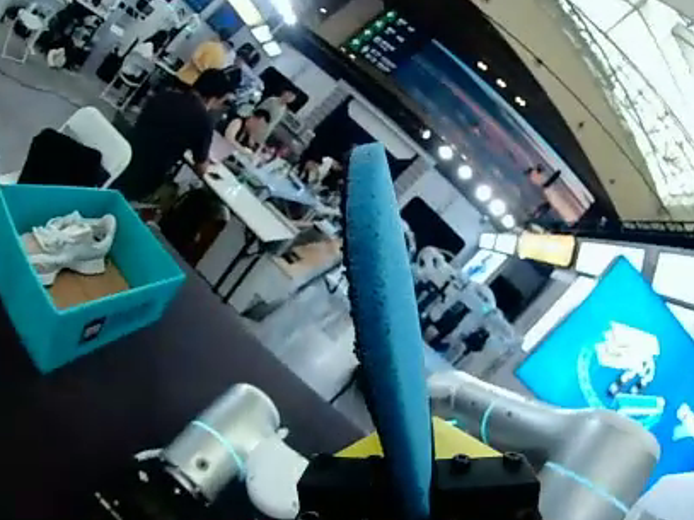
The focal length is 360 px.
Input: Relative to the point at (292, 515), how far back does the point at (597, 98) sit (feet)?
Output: 13.0 feet, approximately.
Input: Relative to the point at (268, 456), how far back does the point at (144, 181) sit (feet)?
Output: 4.1 feet, approximately.
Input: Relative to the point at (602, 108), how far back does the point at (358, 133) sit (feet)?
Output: 8.0 feet, approximately.
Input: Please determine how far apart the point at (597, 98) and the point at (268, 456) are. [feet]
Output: I'd say 20.8 feet.
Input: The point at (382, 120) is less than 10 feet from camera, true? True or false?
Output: false
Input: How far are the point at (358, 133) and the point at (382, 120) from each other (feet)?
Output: roughly 1.8 feet
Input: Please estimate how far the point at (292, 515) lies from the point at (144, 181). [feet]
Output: approx 5.9 feet
